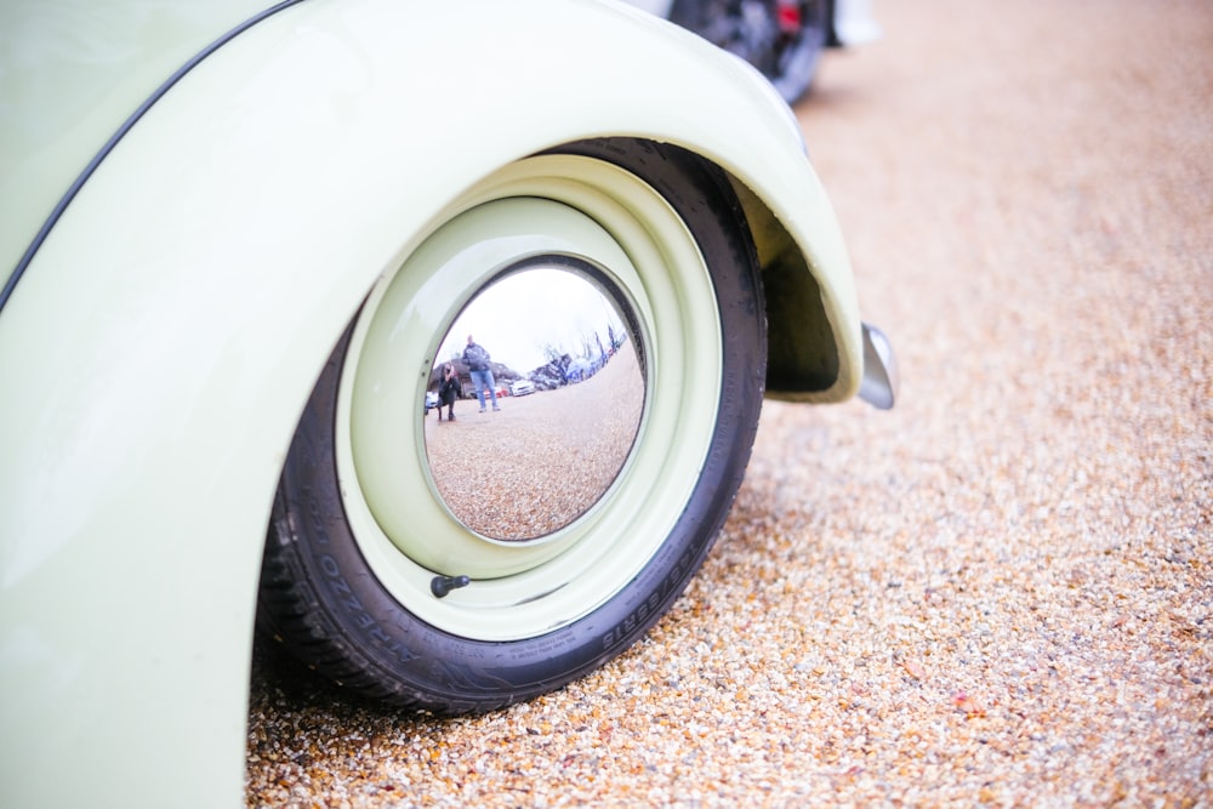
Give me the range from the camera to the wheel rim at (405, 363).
The camera is 1.055 meters from the wheel rim at (405, 363).

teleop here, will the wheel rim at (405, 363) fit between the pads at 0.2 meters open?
No

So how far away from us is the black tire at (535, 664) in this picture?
Approximately 1.160 meters.

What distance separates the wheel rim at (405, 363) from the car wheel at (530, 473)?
Approximately 0.152 meters.

